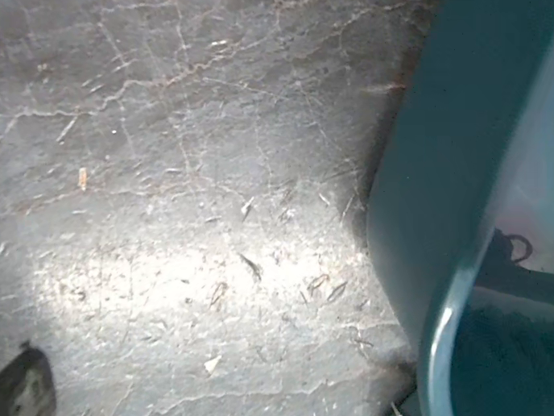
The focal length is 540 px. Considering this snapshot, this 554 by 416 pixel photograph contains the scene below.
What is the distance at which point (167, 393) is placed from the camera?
0.614 feet

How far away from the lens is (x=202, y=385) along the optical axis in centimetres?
18.9

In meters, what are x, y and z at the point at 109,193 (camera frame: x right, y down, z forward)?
(-0.046, -0.005, 0.154)

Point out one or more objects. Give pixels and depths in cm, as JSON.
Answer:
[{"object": "blue box", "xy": [485, 140], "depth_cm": 11.0}]

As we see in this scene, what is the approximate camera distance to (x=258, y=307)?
18.2 cm

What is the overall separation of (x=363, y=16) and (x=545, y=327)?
0.13 meters

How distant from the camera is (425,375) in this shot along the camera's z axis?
4.70 inches

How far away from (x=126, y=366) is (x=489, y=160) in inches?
4.94

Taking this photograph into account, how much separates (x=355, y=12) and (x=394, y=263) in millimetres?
66

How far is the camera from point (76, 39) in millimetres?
135

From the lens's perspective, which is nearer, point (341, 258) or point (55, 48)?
point (55, 48)

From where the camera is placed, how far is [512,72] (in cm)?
10.5

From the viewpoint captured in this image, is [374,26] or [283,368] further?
[283,368]

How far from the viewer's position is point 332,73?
155 millimetres

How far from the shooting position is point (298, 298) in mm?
185

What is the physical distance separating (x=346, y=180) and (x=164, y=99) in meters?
0.06

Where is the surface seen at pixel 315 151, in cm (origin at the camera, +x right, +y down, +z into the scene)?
(1.2, -1.7, 16.4)

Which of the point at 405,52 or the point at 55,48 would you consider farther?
the point at 405,52
